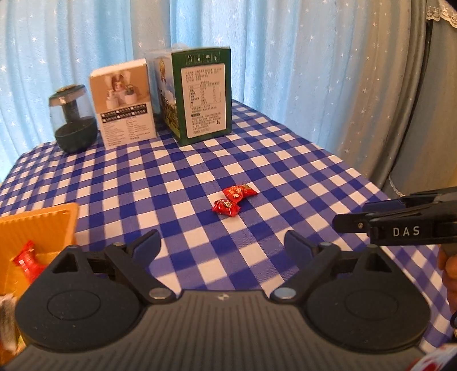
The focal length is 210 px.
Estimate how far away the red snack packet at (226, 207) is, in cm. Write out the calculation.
True size ≈ 3.7 cm
Endpoints: (214, 204), (239, 210)
Size in pixels = sqrt((239 - 214)^2 + (210 - 204)^2) = 26 px
Distance = focal length * true size / size in pixels = 210 * 3.7 / 26 = 29.9 cm
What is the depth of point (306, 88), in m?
0.755
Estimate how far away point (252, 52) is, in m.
0.677
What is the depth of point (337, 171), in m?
0.383
